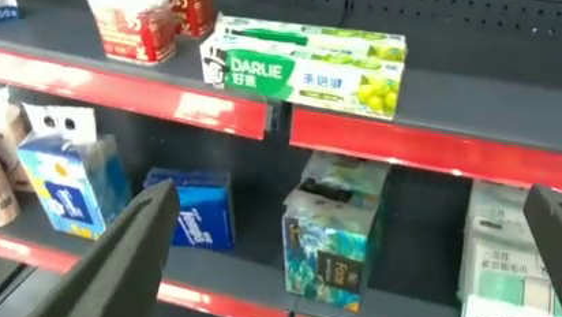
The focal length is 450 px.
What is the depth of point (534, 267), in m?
0.74
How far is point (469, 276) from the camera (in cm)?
75.0
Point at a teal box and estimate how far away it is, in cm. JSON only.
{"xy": [74, 171], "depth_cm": 75.7}
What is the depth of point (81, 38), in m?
0.59
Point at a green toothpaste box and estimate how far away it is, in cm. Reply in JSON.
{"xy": [353, 41], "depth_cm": 51.1}
